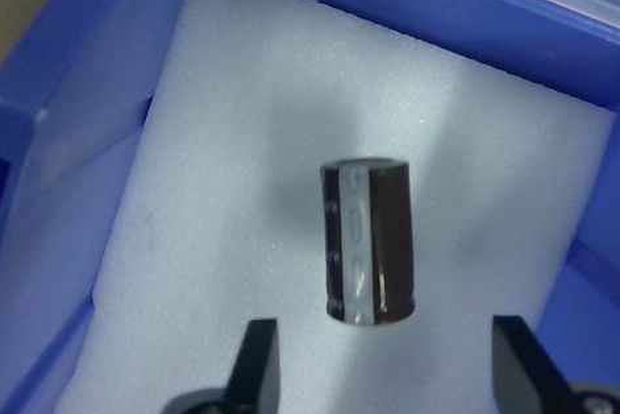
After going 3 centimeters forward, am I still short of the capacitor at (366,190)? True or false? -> true
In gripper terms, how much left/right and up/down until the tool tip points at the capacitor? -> Shift it 0.3 centimeters left and 3.4 centimeters up.
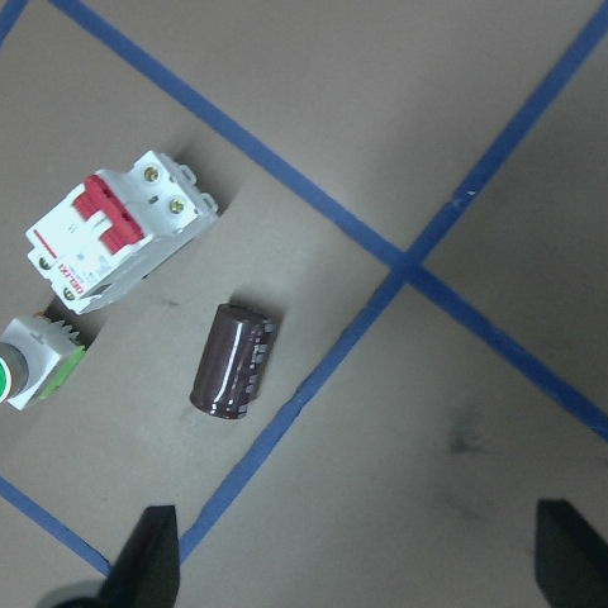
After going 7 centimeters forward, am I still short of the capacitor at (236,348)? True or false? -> true
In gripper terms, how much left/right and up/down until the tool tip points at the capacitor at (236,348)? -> Shift it 4.6 centimeters left and 2.5 centimeters up.
